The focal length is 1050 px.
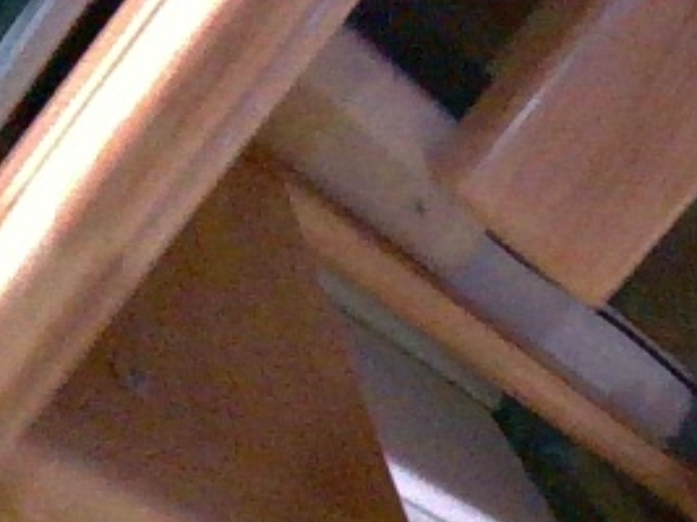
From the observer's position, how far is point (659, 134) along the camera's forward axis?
210mm

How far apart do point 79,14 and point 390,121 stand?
69 mm

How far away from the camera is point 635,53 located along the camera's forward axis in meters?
0.205

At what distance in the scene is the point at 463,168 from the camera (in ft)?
0.687

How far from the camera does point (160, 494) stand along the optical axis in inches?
9.56

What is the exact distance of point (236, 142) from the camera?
18.8cm

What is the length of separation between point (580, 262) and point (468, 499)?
0.630m

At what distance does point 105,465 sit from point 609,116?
0.132 m

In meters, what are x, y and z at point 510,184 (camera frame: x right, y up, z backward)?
(0.033, 0.015, -0.210)

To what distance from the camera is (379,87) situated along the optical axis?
0.211 m

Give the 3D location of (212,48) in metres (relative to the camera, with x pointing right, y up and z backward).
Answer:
(-0.021, 0.034, -0.180)

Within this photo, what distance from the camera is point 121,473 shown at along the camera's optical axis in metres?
0.239

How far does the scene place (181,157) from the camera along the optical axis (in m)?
0.186

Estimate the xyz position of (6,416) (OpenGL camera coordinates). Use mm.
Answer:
(-62, -29, -204)

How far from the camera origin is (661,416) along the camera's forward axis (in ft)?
2.856

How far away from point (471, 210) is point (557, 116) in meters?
0.025
